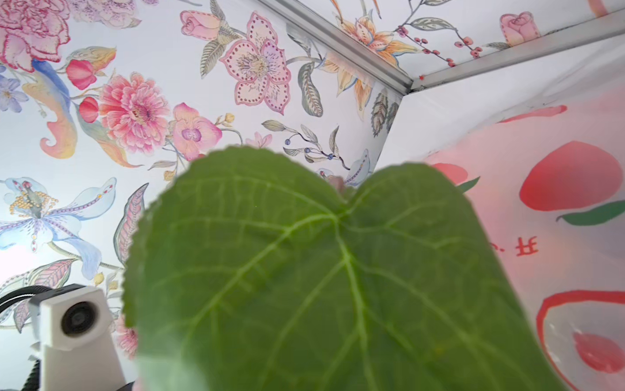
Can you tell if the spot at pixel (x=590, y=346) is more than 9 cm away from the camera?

yes

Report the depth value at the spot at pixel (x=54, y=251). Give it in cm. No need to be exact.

54 cm

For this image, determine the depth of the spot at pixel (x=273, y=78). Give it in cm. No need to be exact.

62 cm

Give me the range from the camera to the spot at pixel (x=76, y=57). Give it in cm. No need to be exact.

51 cm

